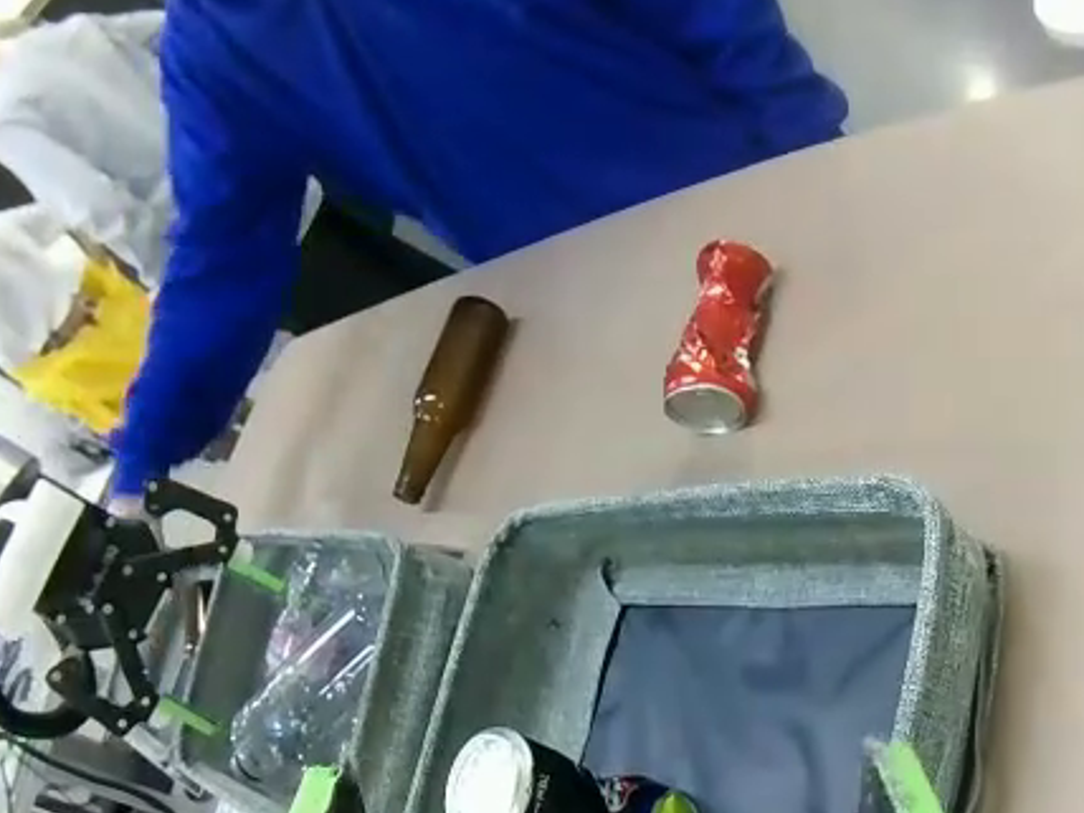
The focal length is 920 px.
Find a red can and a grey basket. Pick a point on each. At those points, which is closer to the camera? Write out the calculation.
Red can: pixel (712, 393), depth ≈ 54.0 cm
Grey basket: pixel (796, 563), depth ≈ 47.5 cm
Comparison: 47.5 < 54.0
Closer: grey basket
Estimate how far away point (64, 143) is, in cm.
116.0
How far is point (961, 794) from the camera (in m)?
0.352
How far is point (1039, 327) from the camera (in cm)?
43.4
